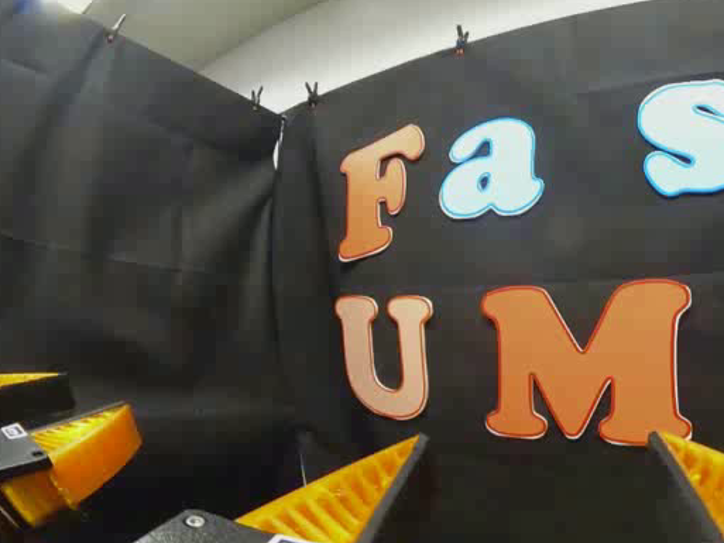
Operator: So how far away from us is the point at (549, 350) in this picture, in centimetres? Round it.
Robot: Roughly 68 centimetres from the viewpoint.
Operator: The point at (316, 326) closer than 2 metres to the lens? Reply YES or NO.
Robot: YES.
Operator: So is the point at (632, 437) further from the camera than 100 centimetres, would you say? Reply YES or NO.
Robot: NO.
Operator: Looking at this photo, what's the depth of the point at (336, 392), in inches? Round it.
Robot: The depth is 40 inches.
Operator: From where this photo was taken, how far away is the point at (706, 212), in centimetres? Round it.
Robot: Roughly 53 centimetres.
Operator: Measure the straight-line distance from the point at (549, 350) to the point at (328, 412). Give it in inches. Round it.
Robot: Just about 22 inches.
